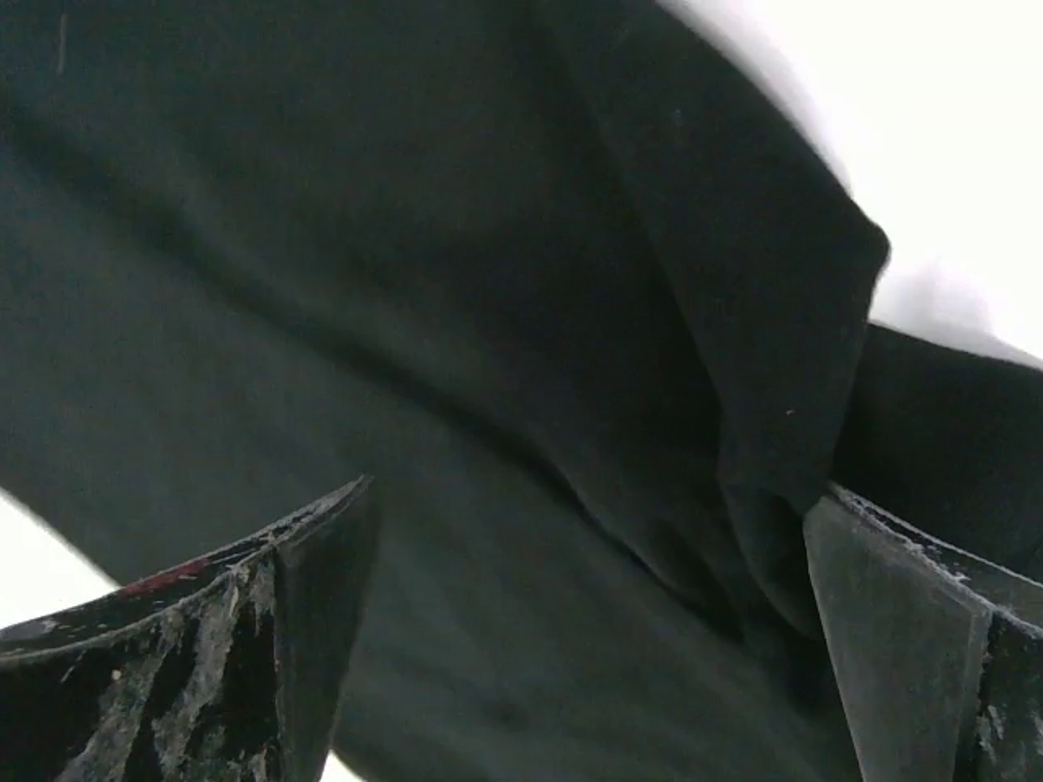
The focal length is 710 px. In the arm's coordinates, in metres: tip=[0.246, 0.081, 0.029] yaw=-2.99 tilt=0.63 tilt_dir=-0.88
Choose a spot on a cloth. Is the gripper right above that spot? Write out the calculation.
Cloth: at (326, 277)
Where the gripper would land: (616, 463)
Error right in the image ≈ -0.076 m
Error up in the image ≈ 0.039 m
Image right, in the arm's axes = (cos(yaw), sin(yaw)) = (cos(-2.99), sin(-2.99)) = (-0.989, -0.151)
Image up, in the arm's axes = (-sin(yaw), cos(yaw)) = (0.151, -0.989)
Move = error right × image right + error up × image up = -0.076 × (-0.989, -0.151) + 0.039 × (0.151, -0.989) = (0.081, -0.027) m
New position = tip + move = (0.246, 0.081) + (0.081, -0.027) = (0.327, 0.054) m
Distance to move = √(0.081² + (-0.027)²) = 0.085 m
Lined up (within 0.02 m)? 0.085 ≥ 0.02, so no
